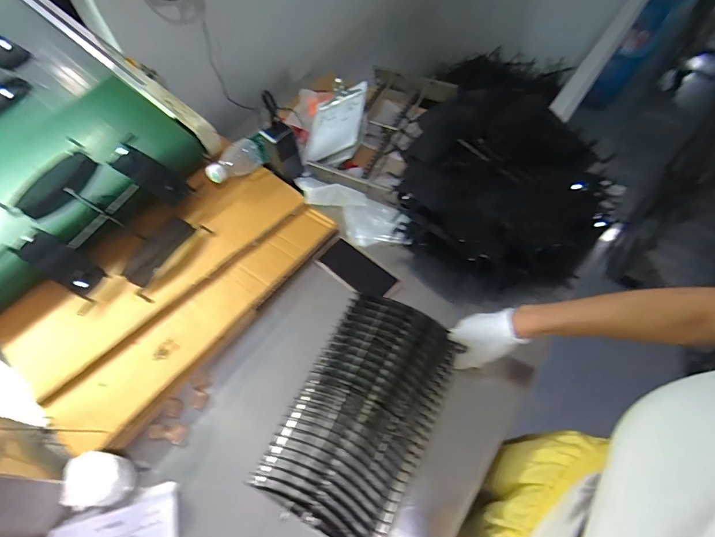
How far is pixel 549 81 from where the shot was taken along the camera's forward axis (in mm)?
1937

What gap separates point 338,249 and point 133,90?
0.57 meters

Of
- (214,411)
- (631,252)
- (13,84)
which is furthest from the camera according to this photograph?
(631,252)

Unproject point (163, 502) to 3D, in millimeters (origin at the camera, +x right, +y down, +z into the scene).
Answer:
(-275, 331, 562)

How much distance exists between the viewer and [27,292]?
2.210 feet

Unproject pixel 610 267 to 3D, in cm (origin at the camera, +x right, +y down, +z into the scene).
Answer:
(101.0, -0.6, 157.8)

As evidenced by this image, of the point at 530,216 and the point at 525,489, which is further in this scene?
the point at 530,216

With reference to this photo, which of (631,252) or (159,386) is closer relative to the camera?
(159,386)

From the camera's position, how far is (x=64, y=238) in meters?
0.70

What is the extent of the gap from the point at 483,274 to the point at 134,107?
2.588 feet

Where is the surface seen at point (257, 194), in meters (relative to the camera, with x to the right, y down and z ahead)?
(-0.213, -0.156, 0.843)

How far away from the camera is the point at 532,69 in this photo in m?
2.12

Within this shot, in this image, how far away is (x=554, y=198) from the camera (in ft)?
2.37

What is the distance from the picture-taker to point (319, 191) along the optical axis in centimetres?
78.7

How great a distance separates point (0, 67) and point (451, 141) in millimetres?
966

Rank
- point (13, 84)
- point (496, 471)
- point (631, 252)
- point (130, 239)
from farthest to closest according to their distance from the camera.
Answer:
1. point (631, 252)
2. point (13, 84)
3. point (130, 239)
4. point (496, 471)

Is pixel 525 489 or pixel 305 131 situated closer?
pixel 525 489

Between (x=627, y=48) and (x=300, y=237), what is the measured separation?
2017 millimetres

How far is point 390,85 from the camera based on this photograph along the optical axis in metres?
0.96

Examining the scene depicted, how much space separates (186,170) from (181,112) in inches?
5.16

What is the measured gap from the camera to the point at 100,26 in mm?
875

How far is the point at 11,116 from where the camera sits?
0.81 m

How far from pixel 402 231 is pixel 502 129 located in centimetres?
26.5
